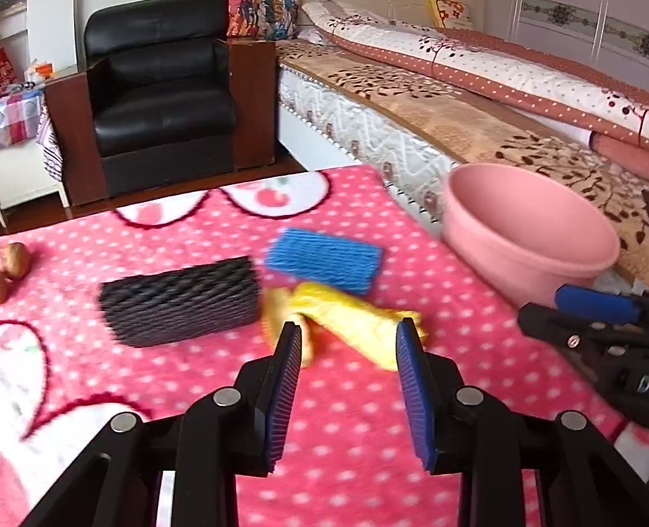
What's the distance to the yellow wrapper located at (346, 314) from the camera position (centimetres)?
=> Approx. 23.8 cm
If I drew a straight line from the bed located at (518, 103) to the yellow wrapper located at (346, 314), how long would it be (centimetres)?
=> Approx. 73.9 cm
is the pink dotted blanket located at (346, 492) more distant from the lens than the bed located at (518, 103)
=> No
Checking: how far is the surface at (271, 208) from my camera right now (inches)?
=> Approx. 14.2 in
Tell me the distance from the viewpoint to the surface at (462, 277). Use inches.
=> Approx. 11.3 in
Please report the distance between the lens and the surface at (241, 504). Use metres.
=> Approx. 0.155 m
